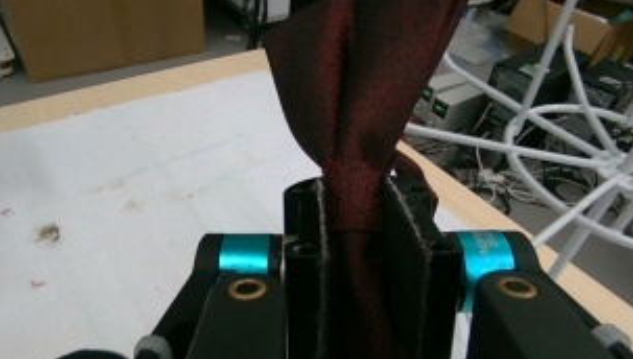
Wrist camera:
**The satin cloth at pixel (366, 86) or the spot at (623, 136), which one's closer?**
The satin cloth at pixel (366, 86).

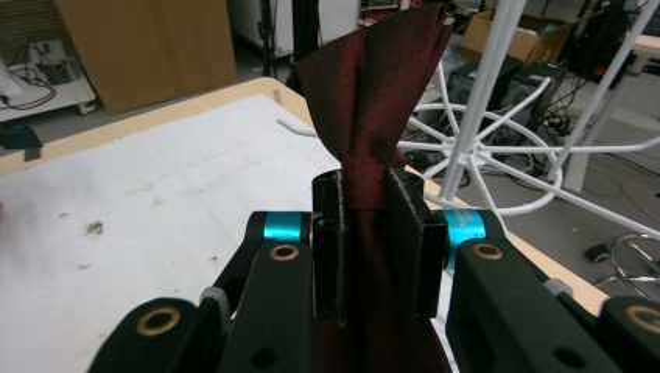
**The spot at (656, 247) or the spot at (201, 34), which one's closer?**
The spot at (656, 247).

